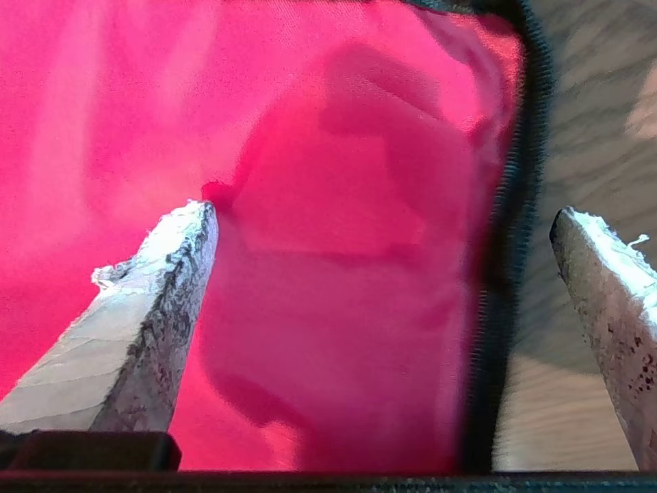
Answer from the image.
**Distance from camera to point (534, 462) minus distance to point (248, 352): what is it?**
48 mm

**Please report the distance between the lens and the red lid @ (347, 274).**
200 mm

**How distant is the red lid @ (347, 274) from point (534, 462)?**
160 mm

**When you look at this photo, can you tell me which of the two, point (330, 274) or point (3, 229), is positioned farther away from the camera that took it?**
point (330, 274)

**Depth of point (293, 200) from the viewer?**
191 mm

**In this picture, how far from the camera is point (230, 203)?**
194 mm

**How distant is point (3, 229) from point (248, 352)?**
102 mm

